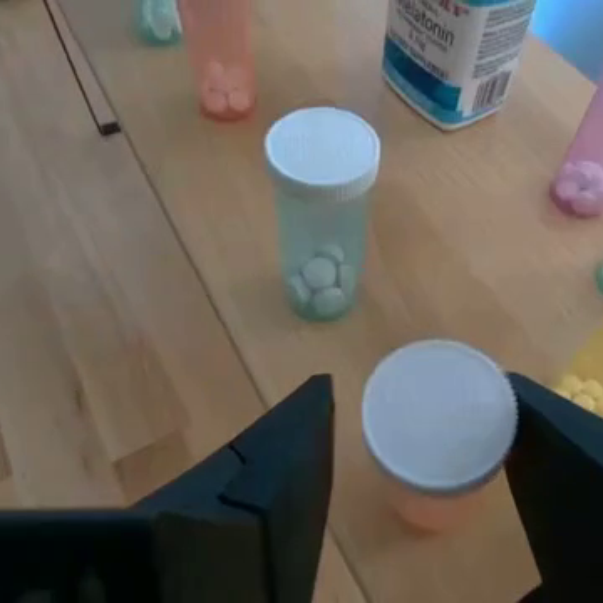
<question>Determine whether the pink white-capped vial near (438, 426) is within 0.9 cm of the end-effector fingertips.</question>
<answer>no</answer>
